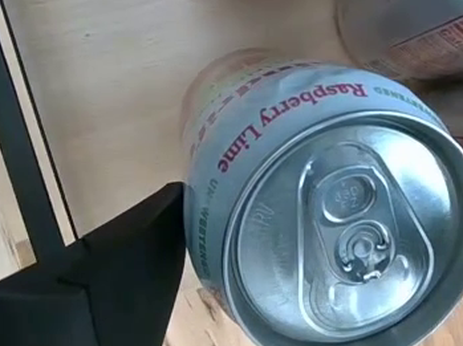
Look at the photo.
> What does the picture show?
A black gripper finger is next to a Raspberry Lime drink can on a light wooden surface, with part of another can-like object at the upper right.
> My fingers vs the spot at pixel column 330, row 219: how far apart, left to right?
left 0.3 cm
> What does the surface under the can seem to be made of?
Light wood
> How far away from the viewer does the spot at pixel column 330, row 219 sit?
8.3 cm
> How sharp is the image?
Slightly soft and low resolution
